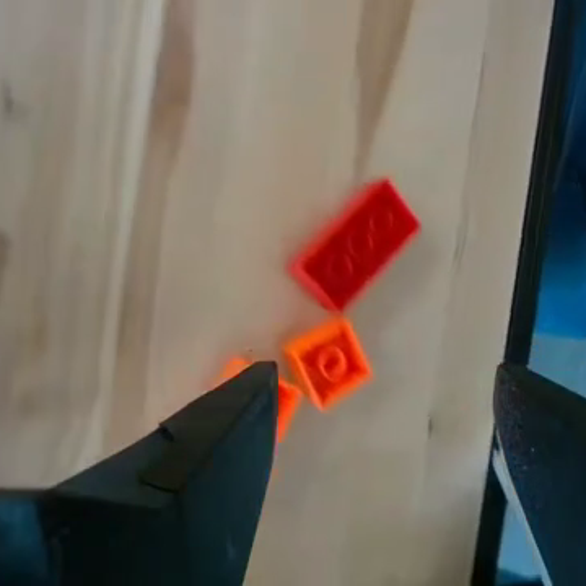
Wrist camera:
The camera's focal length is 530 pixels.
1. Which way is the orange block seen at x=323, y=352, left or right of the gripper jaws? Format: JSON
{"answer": "left"}
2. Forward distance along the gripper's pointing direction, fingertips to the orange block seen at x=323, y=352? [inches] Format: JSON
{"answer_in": 5.4}
